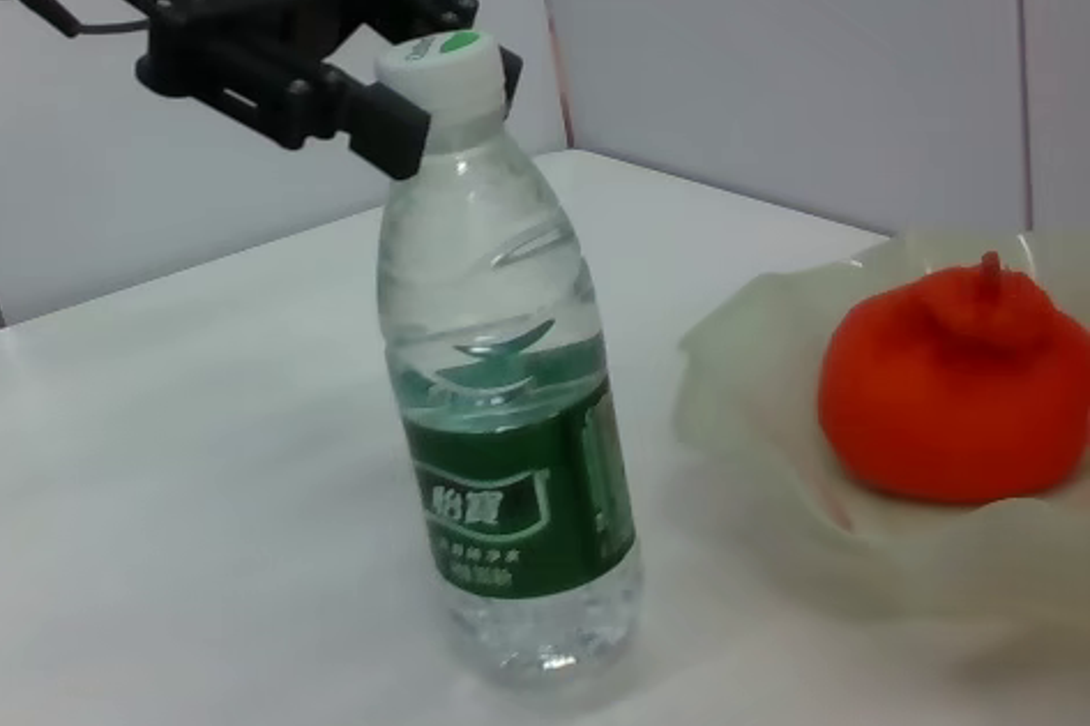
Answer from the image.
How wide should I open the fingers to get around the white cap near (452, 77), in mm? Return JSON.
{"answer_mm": 30}

